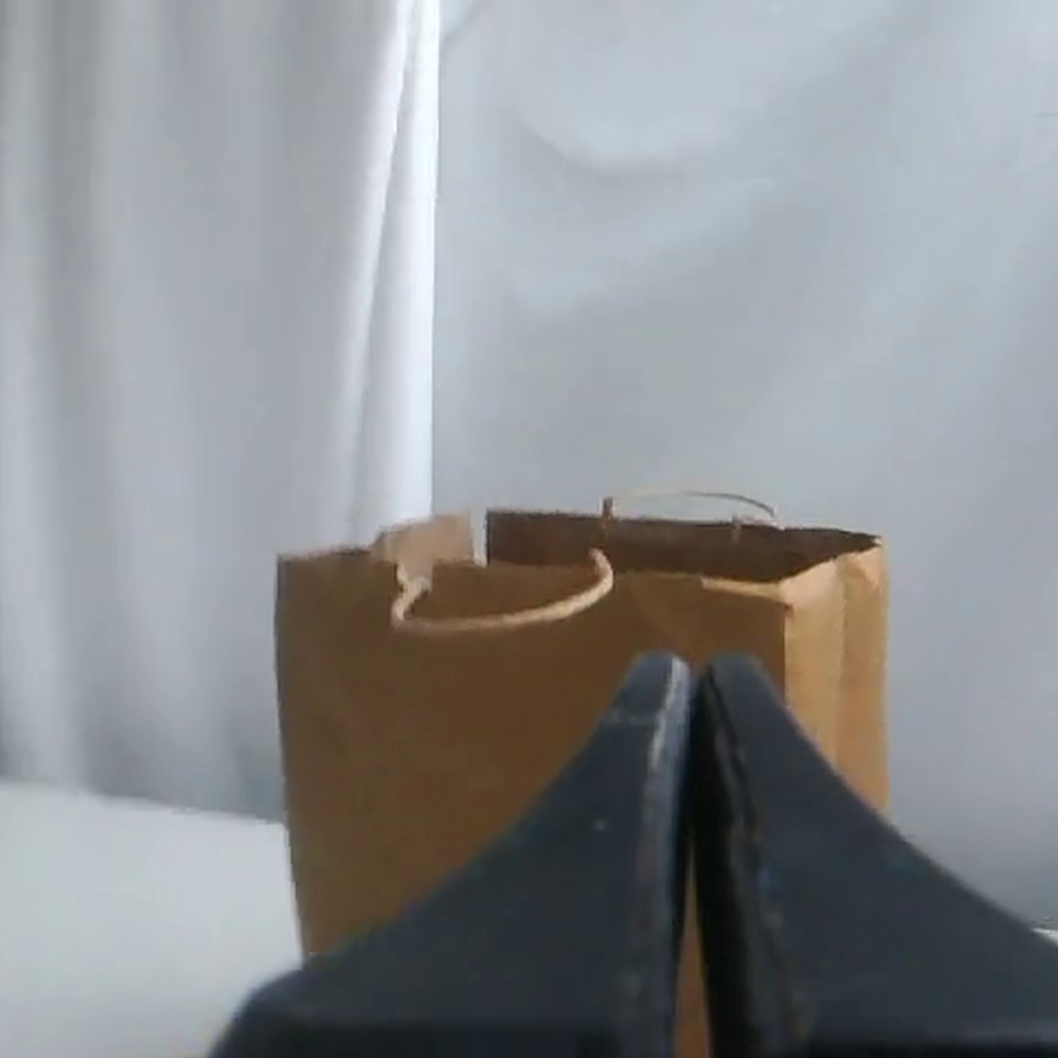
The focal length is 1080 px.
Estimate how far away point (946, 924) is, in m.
0.065
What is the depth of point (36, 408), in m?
0.958
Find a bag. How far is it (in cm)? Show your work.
Location: (446, 677)
Opposite edges: (285, 758), (887, 604)
Size in the image = √((887 − 285)² + (758 − 604)²) = 621 px
Real size ≈ 24.9 cm
Distance from the camera = focal length × real size / size in the image = 1080 × 24.9 / 621 = 43.3 cm
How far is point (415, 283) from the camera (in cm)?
88.3
